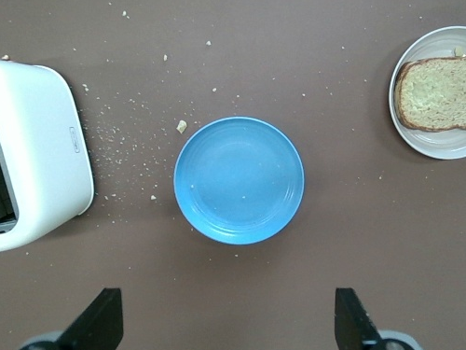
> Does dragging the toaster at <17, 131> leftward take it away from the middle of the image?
yes
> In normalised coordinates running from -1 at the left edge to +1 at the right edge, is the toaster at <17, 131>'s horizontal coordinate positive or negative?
negative
